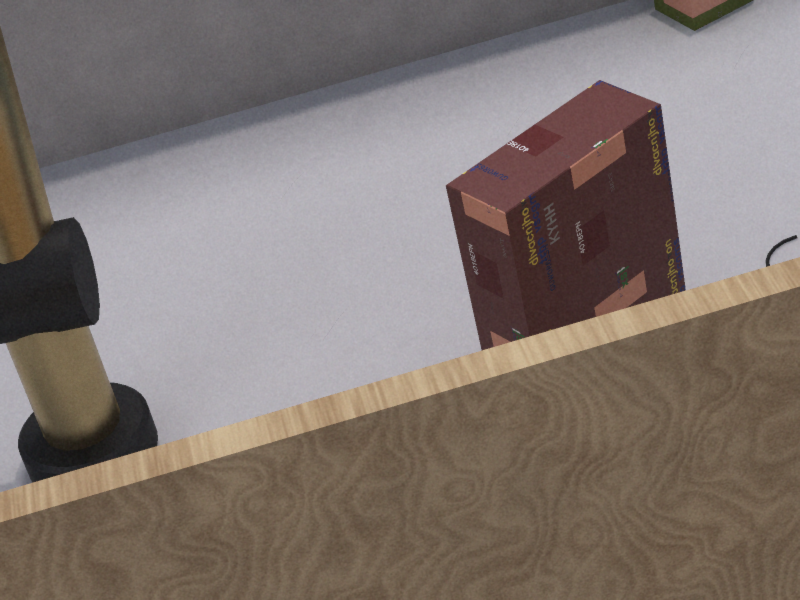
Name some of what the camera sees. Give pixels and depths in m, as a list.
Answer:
- box (569, 218): 1.432 m

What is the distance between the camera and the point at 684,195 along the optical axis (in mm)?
1728

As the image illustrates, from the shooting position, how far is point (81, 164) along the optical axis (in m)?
1.959

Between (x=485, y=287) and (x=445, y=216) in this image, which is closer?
(x=485, y=287)

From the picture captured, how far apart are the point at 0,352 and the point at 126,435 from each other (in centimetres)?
23.1

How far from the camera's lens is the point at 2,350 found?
5.717ft

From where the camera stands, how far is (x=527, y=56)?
1.957m

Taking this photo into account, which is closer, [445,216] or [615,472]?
[615,472]

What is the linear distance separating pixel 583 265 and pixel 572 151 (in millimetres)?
90

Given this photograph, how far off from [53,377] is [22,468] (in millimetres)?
130

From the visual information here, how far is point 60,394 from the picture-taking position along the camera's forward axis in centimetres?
152.5

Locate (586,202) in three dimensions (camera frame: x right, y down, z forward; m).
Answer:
(0.135, -0.071, 1.439)

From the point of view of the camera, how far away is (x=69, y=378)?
4.987 feet

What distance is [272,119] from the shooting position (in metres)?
1.956

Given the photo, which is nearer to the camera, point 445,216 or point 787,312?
point 787,312

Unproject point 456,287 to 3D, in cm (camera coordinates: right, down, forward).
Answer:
(4.8, -1.1, 168.8)

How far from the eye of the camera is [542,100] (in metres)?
1.889

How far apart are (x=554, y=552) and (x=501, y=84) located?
102.5 cm
